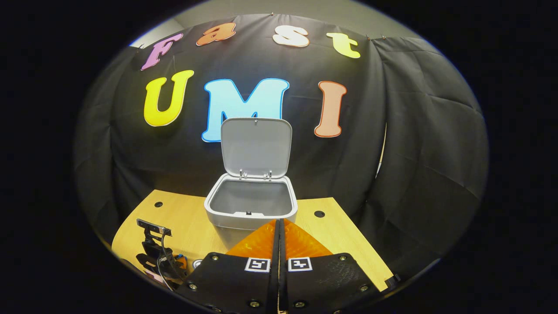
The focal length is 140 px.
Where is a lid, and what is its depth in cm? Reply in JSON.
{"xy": [254, 136], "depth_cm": 35.0}
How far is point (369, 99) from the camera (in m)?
0.535
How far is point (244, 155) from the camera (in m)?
0.377
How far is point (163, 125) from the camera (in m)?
0.460
